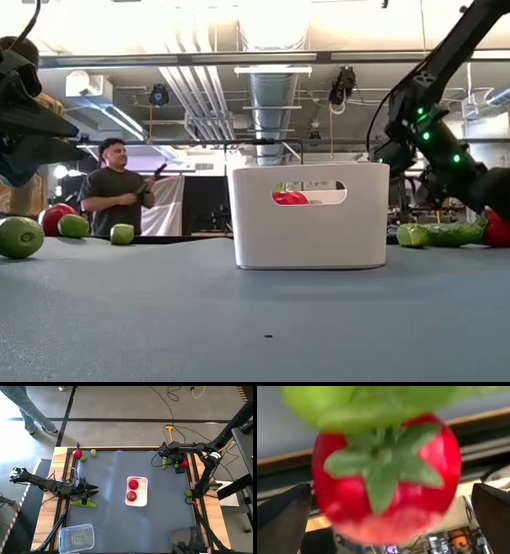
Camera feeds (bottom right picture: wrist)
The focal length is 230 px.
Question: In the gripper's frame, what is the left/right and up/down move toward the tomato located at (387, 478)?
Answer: Left by 0.6 cm, up by 1.1 cm

